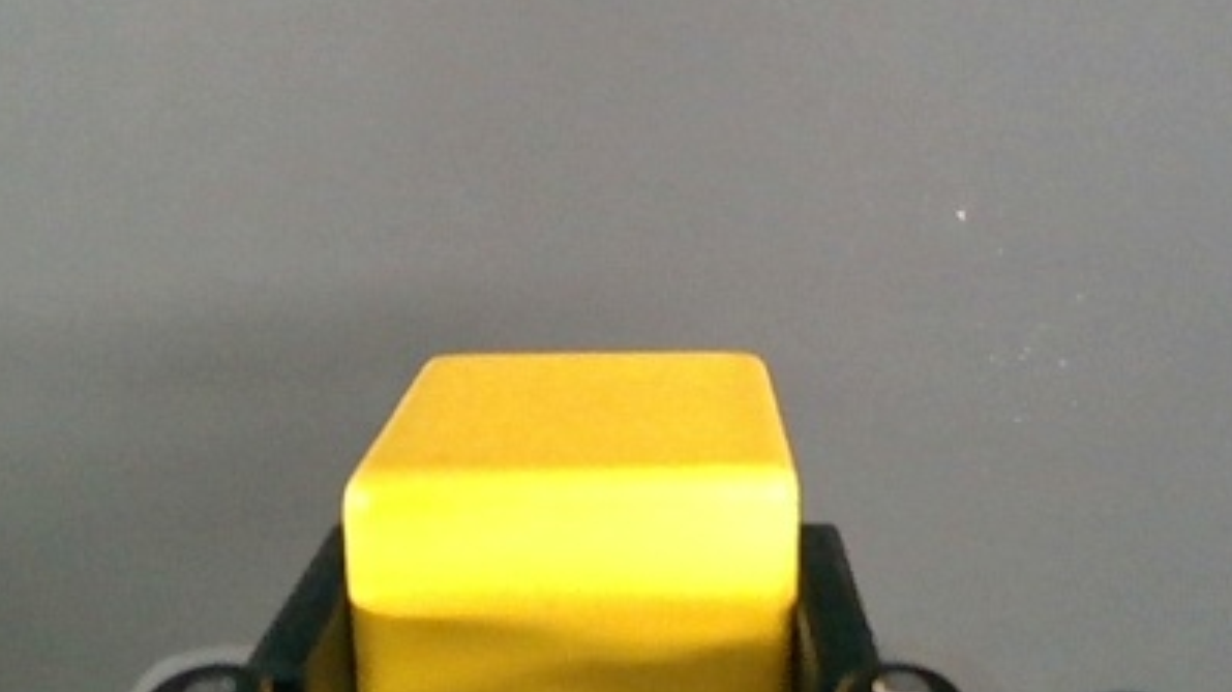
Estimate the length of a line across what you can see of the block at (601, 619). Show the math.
True size ≈ 4.8 cm
Edges: (349, 619), (795, 619)
Size in the image = 795 − 349 = 446 px
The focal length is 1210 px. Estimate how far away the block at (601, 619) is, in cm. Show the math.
Distance = focal length × true size ÷ size in the image = 1210 × 4.8 ÷ 446 = 13.0 cm
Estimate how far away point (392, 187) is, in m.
0.550
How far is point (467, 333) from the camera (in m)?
0.562
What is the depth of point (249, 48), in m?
0.540
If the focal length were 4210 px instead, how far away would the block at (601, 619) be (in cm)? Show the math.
Distance = focal length × true size ÷ size in the image = 4210 × 4.8 ÷ 446 = 45.3 cm
